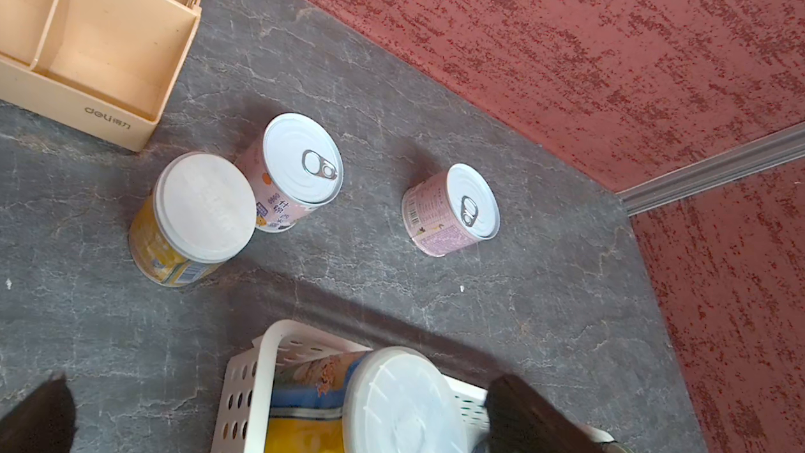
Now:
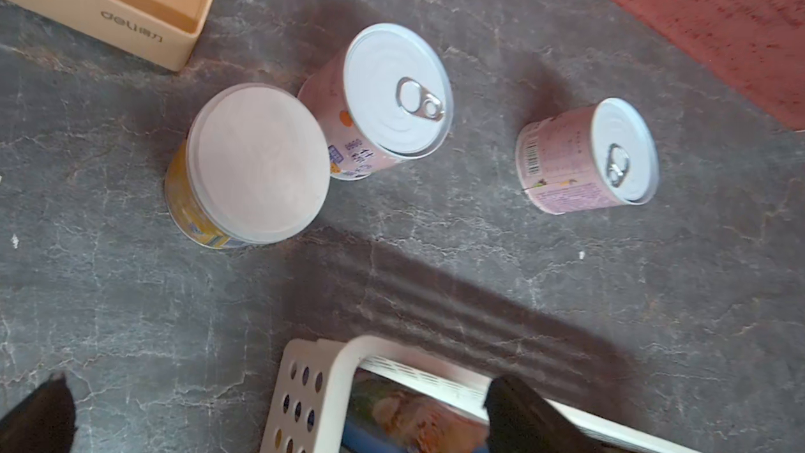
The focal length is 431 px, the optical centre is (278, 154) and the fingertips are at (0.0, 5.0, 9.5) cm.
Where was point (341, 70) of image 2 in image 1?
[261, 145]
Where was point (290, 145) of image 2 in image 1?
[227, 192]
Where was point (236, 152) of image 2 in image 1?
[190, 196]
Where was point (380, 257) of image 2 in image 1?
[302, 292]
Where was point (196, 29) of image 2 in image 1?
[156, 119]
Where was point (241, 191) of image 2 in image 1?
[194, 223]
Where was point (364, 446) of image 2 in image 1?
[289, 399]
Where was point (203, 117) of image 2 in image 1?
[165, 173]
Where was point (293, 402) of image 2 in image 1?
[236, 397]
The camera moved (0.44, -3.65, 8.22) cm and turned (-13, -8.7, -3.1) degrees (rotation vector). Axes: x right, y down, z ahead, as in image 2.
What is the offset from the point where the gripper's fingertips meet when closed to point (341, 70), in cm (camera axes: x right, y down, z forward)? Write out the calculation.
Same point in image 1: (261, 145)
Lens distortion: small, but non-square pixels can throw off triangulation
Depth ≈ 23.3 cm
Right of the camera ≈ 3.4 cm
Down from the camera ≈ -4.3 cm
Offset = (right, down, depth) − fingertips = (3.4, -4.3, 23.3) − (0.0, 5.0, 9.5) = (3.4, -9.3, 13.8) cm
Between the fingers? no
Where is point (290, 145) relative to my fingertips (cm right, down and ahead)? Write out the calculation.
Same point in image 1: (227, 192)
Lens distortion: small, but non-square pixels can throw off triangulation
Depth ≈ 19.2 cm
Right of the camera = (x − centre x) × depth / focal length = (290 − 278) × 19.2 / 431 = 0.5 cm
Down from the camera = (y − centre y) × depth / focal length = (145 − 154) × 19.2 / 431 = -0.4 cm
Offset = (right, down, depth) − fingertips = (0.5, -0.4, 19.2) − (0.0, 5.0, 9.5) = (0.5, -5.4, 9.7) cm
Between the fingers? no
